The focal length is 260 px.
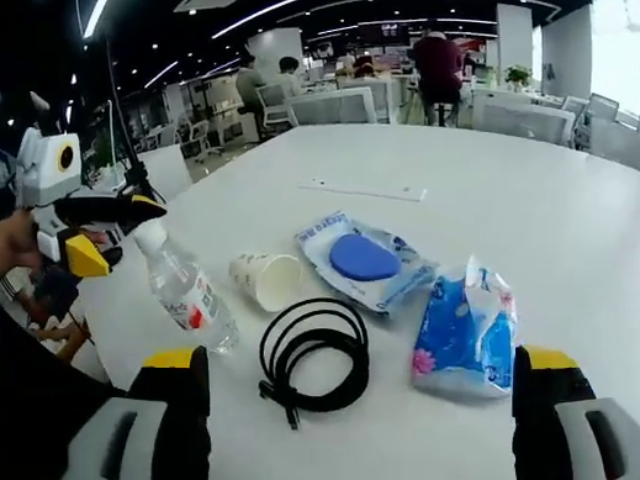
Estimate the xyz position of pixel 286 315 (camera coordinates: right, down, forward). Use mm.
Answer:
(-46, 100, 339)

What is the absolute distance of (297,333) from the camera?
312mm

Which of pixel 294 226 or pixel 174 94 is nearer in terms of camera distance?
pixel 294 226

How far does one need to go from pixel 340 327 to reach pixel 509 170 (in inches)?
23.35

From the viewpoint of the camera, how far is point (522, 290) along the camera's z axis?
0.27 meters

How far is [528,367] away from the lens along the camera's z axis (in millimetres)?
77

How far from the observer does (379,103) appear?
7.183 feet

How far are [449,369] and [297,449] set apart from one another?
0.17 m

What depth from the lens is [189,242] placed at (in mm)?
546

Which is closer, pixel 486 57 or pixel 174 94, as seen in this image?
pixel 486 57

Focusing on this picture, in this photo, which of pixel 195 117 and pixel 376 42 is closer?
pixel 376 42

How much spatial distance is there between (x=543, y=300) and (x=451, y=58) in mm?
2721

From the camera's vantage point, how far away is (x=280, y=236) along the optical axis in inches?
19.26

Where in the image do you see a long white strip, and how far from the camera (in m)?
(361, 190), 0.567 m

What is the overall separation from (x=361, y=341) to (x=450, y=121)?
9.292ft

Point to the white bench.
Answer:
(629, 254)

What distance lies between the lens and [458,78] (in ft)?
6.70

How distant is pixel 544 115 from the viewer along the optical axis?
2.115 feet

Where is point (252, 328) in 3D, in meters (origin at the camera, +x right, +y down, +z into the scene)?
(-0.094, 0.119, 0.330)
